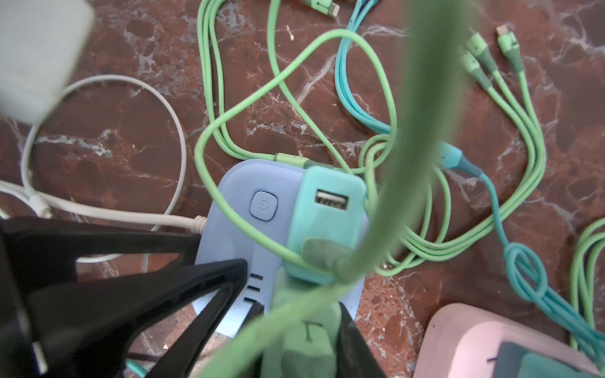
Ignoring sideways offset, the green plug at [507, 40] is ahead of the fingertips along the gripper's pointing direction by 0.14 m.
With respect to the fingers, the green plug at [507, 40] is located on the right.
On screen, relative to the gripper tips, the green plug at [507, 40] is higher.
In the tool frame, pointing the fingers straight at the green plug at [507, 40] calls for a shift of 0.17 m to the right and 0.11 m up.
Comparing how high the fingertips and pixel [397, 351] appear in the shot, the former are higher.
